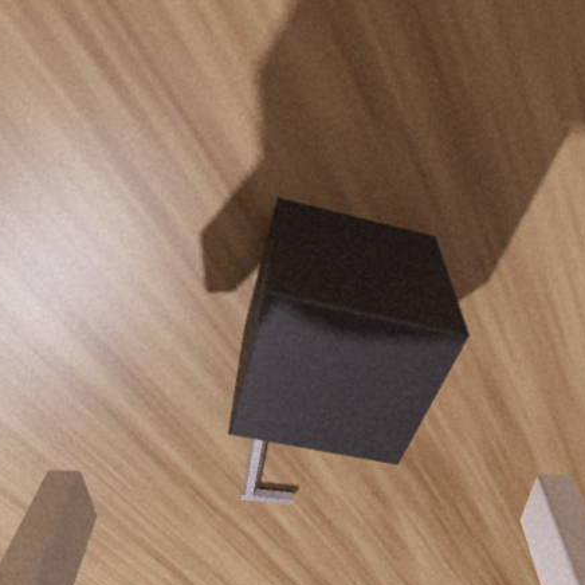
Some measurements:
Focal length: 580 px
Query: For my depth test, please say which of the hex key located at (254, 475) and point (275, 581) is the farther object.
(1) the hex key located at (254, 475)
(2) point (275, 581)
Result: 2
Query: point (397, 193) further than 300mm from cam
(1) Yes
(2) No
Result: 2
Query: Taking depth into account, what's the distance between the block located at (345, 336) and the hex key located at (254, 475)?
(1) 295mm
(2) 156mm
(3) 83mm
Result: 3
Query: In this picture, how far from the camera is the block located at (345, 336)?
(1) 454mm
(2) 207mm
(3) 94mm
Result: 3
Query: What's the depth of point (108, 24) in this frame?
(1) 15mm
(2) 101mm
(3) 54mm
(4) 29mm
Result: 2
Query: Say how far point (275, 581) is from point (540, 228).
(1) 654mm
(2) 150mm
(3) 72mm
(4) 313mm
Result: 2
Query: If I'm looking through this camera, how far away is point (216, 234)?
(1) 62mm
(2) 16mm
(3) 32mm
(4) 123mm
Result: 4
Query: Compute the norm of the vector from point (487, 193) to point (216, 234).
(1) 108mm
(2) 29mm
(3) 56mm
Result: 3
